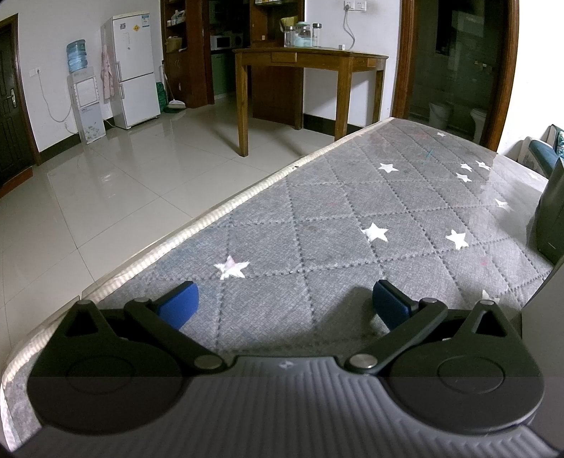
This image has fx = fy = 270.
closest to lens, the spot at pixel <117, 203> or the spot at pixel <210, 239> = the spot at pixel <210, 239>
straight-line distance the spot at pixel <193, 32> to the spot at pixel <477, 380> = 143.0 inches
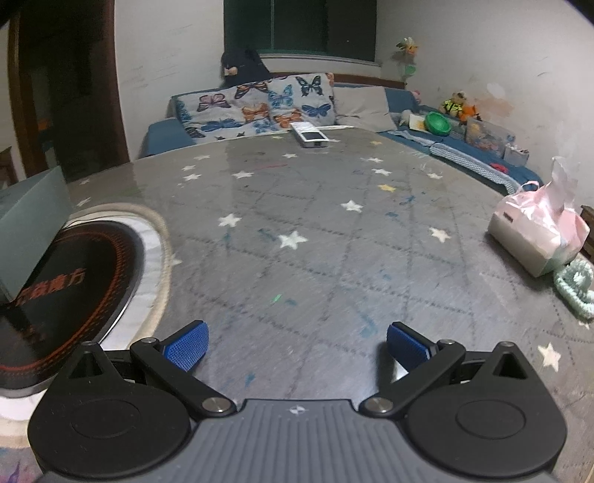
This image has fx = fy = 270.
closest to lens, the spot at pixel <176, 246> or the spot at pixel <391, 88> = the spot at pixel <176, 246>
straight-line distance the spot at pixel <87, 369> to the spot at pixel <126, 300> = 5.2 inches
